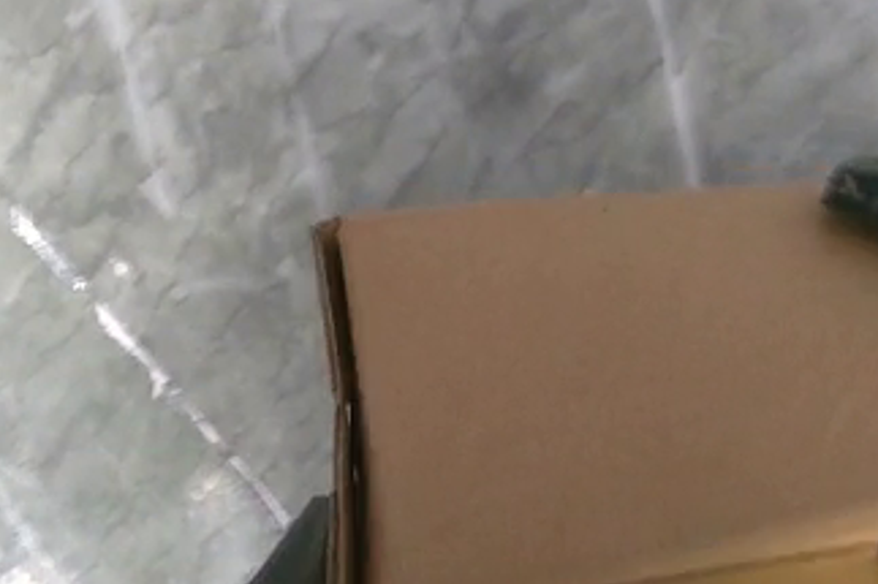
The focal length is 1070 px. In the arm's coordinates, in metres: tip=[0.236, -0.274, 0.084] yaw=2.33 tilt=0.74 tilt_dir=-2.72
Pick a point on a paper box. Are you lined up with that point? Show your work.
Paper box: pixel (640, 389)
Spot straight below the gripper: (293, 415)
Offset right in the picture ≈ 0.014 m
Offset up in the picture ≈ 0.027 m
Picture right, in the arm's axes = (cos(yaw), sin(yaw)) = (cos(2.33), sin(2.33)) = (-0.688, 0.725)
Picture up, in the arm's axes = (-sin(yaw), cos(yaw)) = (-0.725, -0.688)
Move = offset right × picture right + offset up × picture up = 0.014 × (-0.688, 0.725) + 0.027 × (-0.725, -0.688) = (-0.029, -0.008) m
Goal = tip + move = (0.236, -0.274) + (-0.029, -0.008) = (0.207, -0.282) m
Distance to move = √((-0.029)² + (-0.008)²) = 0.030 m
Lined up (within 0.02 m)? 0.030 ≥ 0.02, so no
